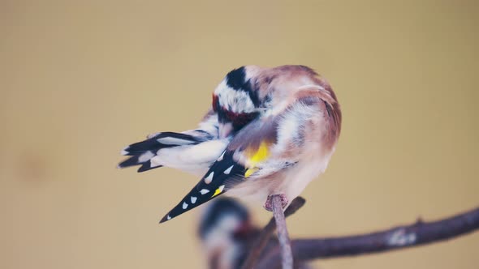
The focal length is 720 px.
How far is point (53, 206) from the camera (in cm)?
37.3
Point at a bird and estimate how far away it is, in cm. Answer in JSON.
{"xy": [251, 138], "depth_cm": 31.0}
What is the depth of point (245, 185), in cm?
31.1
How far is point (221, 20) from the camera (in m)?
0.40
